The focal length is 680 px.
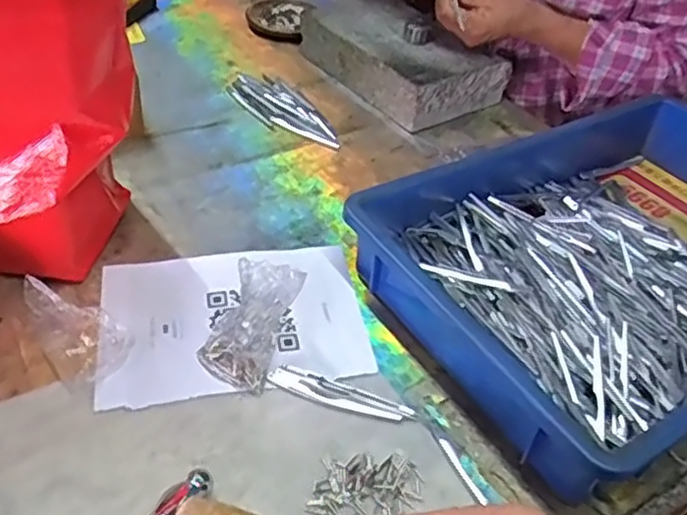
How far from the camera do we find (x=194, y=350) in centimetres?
52.0

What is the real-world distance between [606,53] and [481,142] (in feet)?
0.572

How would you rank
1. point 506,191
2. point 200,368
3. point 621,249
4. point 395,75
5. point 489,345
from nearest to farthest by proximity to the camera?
point 489,345 → point 200,368 → point 621,249 → point 506,191 → point 395,75

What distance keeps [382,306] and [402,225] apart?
0.078 metres

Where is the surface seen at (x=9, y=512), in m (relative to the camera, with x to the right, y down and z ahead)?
(-0.207, 0.158, 0.418)

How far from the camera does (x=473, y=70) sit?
2.564 feet

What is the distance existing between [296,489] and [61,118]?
0.302 meters

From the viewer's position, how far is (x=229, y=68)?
2.700 feet

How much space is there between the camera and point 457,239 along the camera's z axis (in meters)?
0.603

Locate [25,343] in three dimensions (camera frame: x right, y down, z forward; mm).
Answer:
(-244, 66, 511)

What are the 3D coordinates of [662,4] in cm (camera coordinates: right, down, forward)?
(35.0, -27.8, 75.2)

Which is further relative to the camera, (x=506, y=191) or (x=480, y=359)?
(x=506, y=191)

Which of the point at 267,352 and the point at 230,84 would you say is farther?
the point at 230,84

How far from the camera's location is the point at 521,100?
89.2 centimetres

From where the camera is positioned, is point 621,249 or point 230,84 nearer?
point 621,249

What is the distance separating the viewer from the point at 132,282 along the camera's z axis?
55.8 cm

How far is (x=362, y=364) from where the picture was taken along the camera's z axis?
52.9 cm

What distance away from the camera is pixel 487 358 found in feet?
1.509

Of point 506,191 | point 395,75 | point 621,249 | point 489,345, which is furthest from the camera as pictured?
point 395,75

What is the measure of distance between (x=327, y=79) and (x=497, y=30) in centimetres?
21.0

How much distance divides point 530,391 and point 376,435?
114 mm

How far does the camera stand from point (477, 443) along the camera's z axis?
1.612 feet

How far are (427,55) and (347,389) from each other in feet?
1.477
